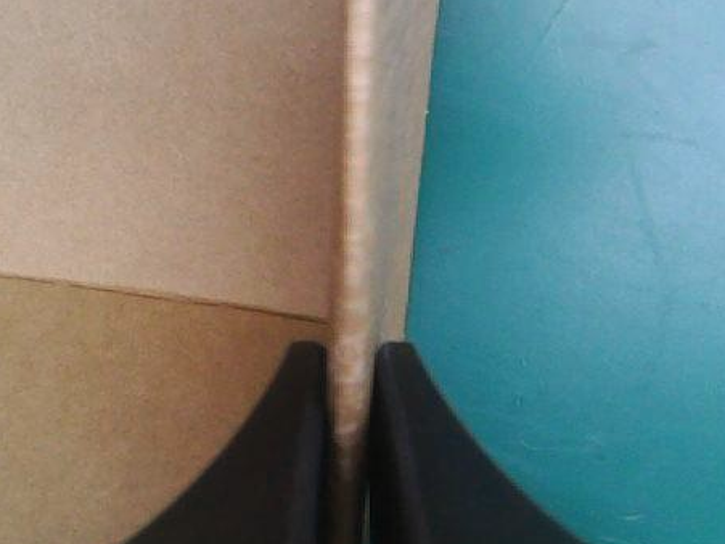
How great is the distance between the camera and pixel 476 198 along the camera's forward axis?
206mm

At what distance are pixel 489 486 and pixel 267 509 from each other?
0.074 feet

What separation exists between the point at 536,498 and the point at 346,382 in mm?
149

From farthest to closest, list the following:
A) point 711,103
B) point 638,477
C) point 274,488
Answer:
point 638,477 > point 711,103 > point 274,488

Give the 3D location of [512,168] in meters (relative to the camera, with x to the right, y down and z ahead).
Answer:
(0.038, -0.026, 0.202)

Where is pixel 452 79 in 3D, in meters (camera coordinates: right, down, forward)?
(0.023, -0.048, 0.196)

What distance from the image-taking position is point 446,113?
7.82 inches

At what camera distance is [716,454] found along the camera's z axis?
0.223 meters

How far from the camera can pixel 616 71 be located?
19.1cm

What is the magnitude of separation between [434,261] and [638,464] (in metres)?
0.079

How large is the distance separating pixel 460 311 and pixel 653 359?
2.03 inches

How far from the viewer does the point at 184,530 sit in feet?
0.242

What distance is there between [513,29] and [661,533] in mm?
145

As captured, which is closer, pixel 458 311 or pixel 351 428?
pixel 351 428

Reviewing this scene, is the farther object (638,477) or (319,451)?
(638,477)

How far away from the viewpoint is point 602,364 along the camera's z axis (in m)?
0.218

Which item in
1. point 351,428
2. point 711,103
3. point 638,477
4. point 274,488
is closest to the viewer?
point 274,488

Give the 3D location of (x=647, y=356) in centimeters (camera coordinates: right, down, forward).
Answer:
(7.5, 2.2, 21.6)

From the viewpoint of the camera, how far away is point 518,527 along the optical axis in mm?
76

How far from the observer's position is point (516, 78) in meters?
0.194

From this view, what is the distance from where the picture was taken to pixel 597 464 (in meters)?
0.229

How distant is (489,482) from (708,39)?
0.143m
